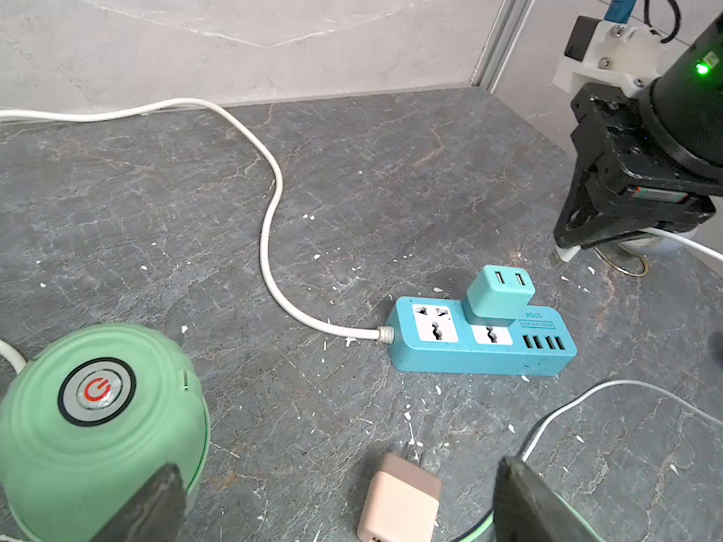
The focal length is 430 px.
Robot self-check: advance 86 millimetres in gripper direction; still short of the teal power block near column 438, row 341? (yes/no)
Yes

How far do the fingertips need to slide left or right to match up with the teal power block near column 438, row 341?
0.08 metres right

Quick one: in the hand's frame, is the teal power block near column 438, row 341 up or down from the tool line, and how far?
0.13 metres down

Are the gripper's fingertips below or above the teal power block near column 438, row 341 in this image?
Below

